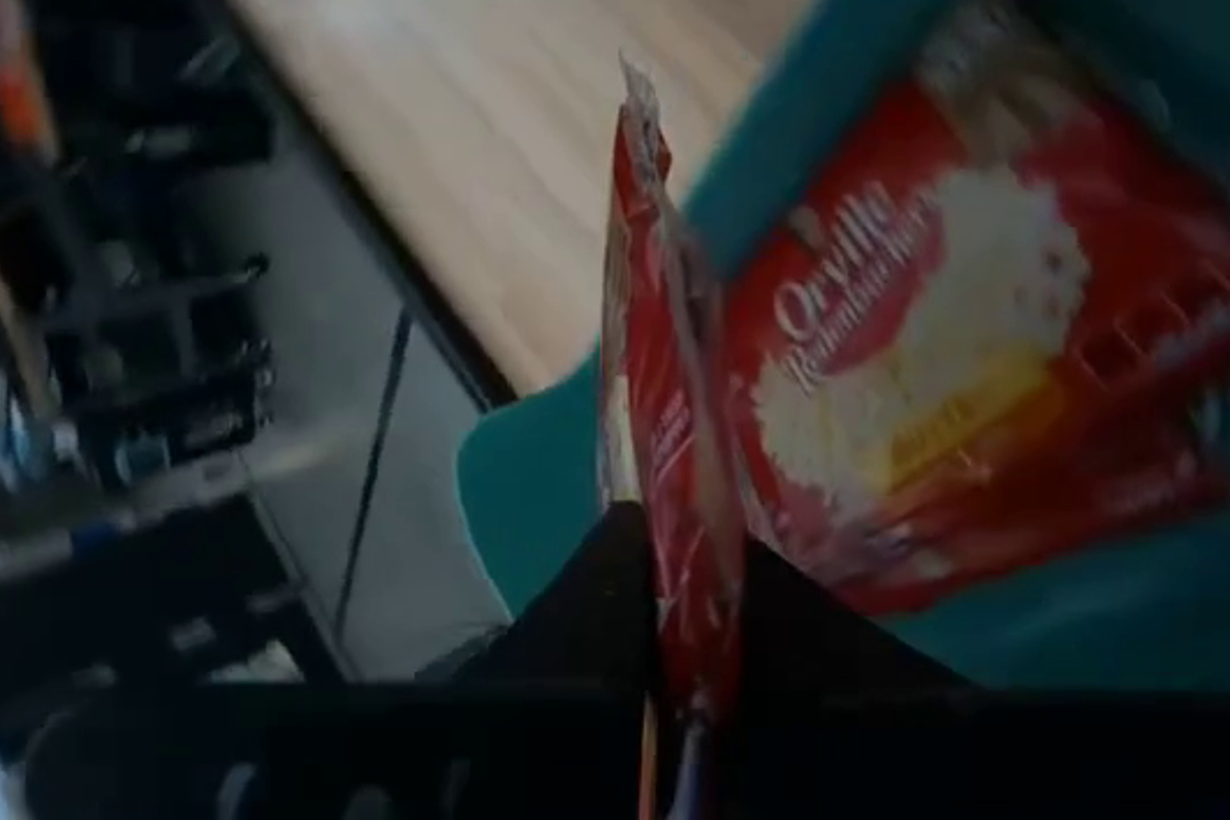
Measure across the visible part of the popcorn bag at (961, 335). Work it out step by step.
Real span ≈ 12.0 cm
Edge pixels: (805, 199), (1168, 515)
Span in the image = sqrt((1168 - 805)^2 + (515 - 199)^2) = 481 px
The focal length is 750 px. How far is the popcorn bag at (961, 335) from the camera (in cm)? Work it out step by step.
Depth = focal length * real span / span in the image = 750 * 12.0 / 481 = 18.7 cm
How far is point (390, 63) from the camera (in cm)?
43.8
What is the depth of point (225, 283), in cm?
337.5
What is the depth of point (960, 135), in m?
0.18
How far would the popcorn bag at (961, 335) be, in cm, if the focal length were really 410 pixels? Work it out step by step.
Depth = focal length * real span / span in the image = 410 * 12.0 / 481 = 10.2 cm
